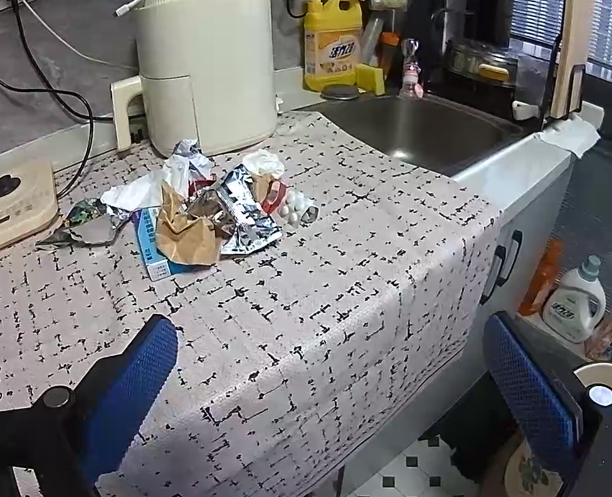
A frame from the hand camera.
Input: What's the camera depth reading for the surface at (103, 112)? Tell me briefly.
Output: 62.2 cm or so.
Input: depth check: the surface at (118, 326) vs the surface at (331, 422), which is farther
Answer in a sentence.
Output: The surface at (331, 422) sits farther back.
Input: Compared with the surface at (530, 296), is the surface at (185, 156) closer to the camera? True or false?
Output: True.
Input: How far is the surface at (46, 4) beyond the surface at (61, 314) as seen from the camera? Tell me briefly.
Output: Something like 12.0 cm.
Input: how far away is the surface at (118, 326) from the surface at (61, 314)
Answer in a sentence.
Output: I get 7.4 cm.
Input: distance the surface at (331, 422) and the surface at (103, 112)
Tell me briefly.
Output: Straight line: 64.2 cm.
